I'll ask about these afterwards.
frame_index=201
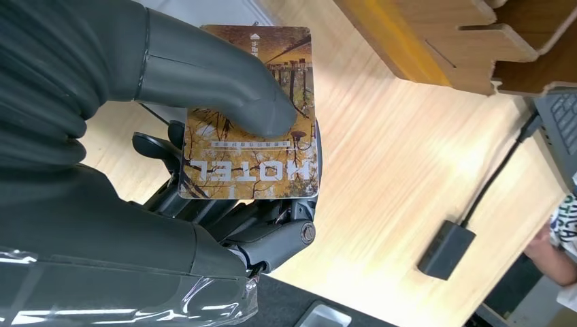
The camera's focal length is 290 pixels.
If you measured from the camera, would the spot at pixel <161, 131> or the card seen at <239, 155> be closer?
The card seen at <239, 155>.

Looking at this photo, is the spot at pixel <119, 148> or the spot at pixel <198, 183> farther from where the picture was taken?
The spot at pixel <119, 148>.

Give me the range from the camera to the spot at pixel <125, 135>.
0.209 m.

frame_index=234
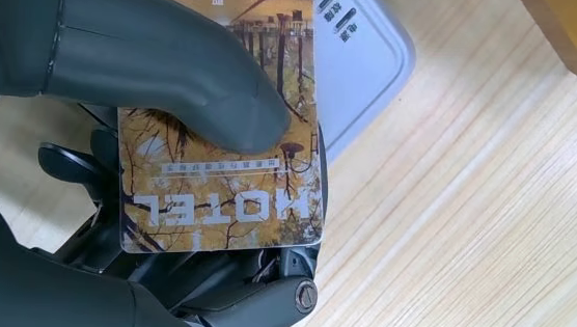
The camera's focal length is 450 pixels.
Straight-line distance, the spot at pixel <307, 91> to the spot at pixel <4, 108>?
0.125 m.

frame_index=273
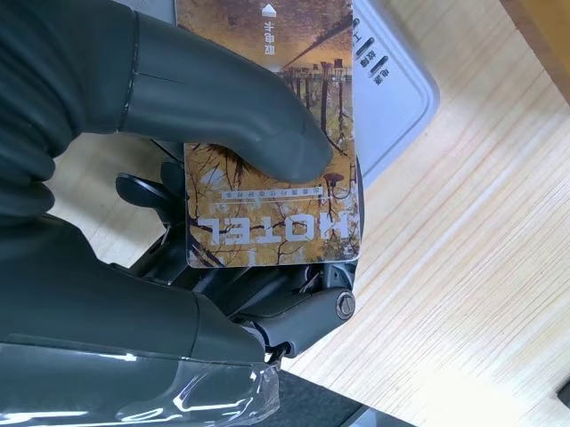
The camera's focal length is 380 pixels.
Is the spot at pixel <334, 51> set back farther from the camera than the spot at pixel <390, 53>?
No.

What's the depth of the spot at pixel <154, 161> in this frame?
0.188 m.

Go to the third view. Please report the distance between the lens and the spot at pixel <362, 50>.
0.168 m.

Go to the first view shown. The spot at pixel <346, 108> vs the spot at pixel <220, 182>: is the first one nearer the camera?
No.

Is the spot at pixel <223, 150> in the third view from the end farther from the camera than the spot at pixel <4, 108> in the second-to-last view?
No.

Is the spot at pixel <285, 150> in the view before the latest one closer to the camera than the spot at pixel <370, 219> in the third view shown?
Yes.

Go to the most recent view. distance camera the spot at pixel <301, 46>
0.124 m.

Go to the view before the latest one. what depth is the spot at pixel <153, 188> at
0.123 m.

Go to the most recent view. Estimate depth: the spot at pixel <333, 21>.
0.123 m.

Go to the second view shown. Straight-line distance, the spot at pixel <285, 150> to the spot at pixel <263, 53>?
0.028 m.

